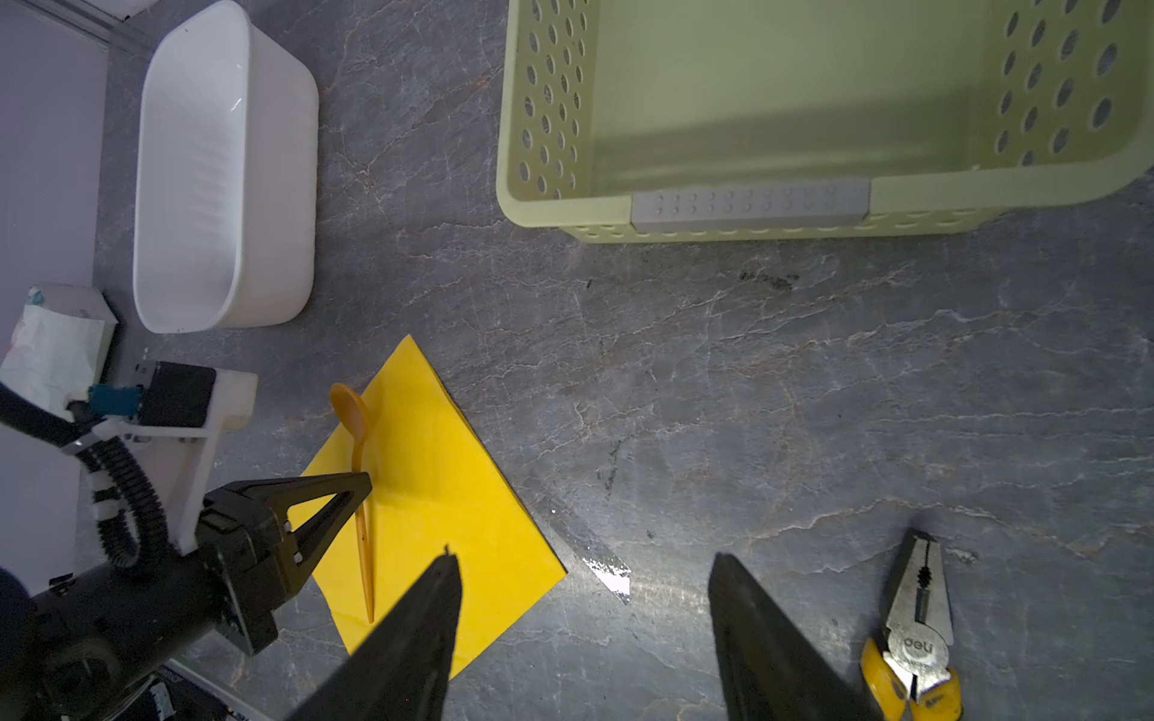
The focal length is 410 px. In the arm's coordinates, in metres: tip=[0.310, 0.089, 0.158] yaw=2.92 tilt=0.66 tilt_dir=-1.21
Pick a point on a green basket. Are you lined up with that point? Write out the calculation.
Green basket: at (723, 118)
Going straight down, the gripper lands at: (682, 459)
Gap right in the picture ≈ 0.028 m
Gap up in the picture ≈ 0.177 m
Picture right, in the arm's axes = (cos(yaw), sin(yaw)) = (cos(2.92), sin(2.92)) = (-0.976, 0.220)
Picture up, in the arm's axes = (-sin(yaw), cos(yaw)) = (-0.220, -0.976)
Move = gap right × picture right + gap up × picture up = 0.028 × (-0.976, 0.220) + 0.177 × (-0.220, -0.976) = (-0.066, -0.167) m
Target = tip + move = (0.310, 0.089) + (-0.066, -0.167) = (0.244, -0.078) m
Length of the move = √((-0.066)² + (-0.167)²) = 0.180 m
Lined up (within 0.02 m)? 0.180 ≥ 0.02, so no
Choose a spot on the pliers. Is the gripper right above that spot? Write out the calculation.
Pliers: at (907, 672)
Going straight down, the gripper lands at: (682, 459)
Gap right in the picture ≈ 0.096 m
Gap up in the picture ≈ -0.075 m
Picture right, in the arm's axes = (cos(yaw), sin(yaw)) = (cos(2.92), sin(2.92)) = (-0.976, 0.220)
Picture up, in the arm's axes = (-sin(yaw), cos(yaw)) = (-0.220, -0.976)
Move = gap right × picture right + gap up × picture up = 0.096 × (-0.976, 0.220) + (-0.075) × (-0.220, -0.976) = (-0.077, 0.094) m
Target = tip + move = (0.310, 0.089) + (-0.077, 0.094) = (0.233, 0.183) m
Length of the move = √((-0.077)² + 0.094²) = 0.122 m
Lined up (within 0.02 m)? 0.122 ≥ 0.02, so no
